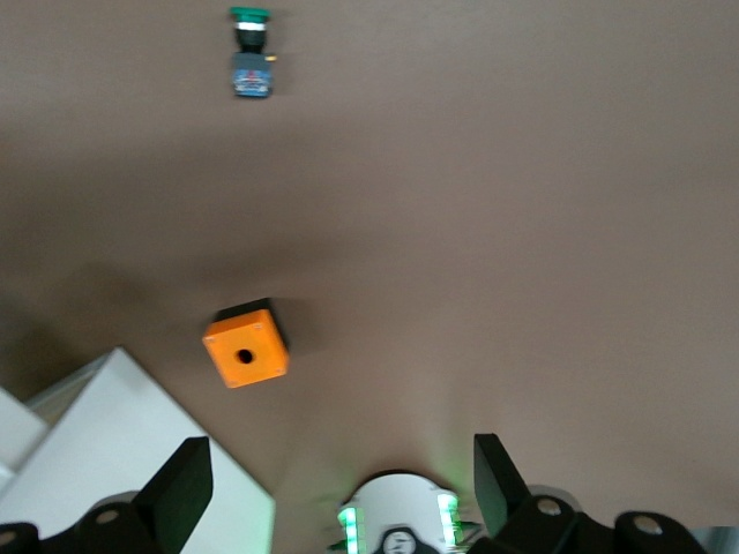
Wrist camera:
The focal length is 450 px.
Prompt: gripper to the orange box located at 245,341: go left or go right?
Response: Left

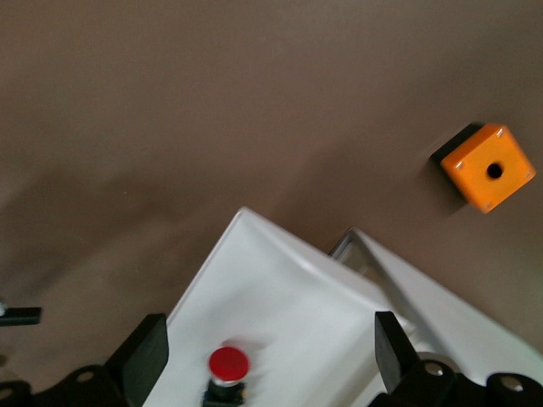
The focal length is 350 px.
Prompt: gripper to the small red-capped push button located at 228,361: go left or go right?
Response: Left

